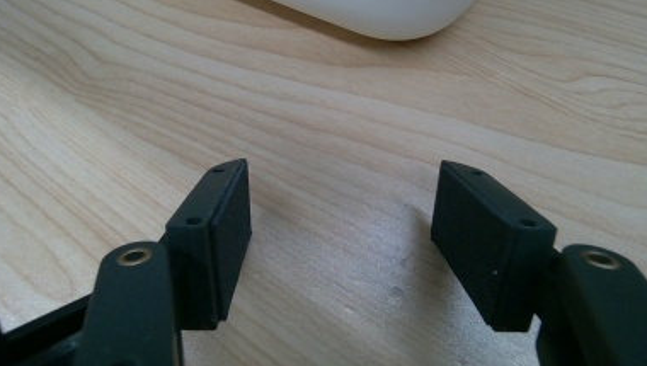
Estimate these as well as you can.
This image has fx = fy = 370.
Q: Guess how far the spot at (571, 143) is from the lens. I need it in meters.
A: 0.126 m
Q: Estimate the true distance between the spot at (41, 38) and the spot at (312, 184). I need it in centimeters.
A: 12.7 cm
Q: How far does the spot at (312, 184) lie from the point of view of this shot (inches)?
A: 4.5 in
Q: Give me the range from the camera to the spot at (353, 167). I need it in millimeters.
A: 119 mm
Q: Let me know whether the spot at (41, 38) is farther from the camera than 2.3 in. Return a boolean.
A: true
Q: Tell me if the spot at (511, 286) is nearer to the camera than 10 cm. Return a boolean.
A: true
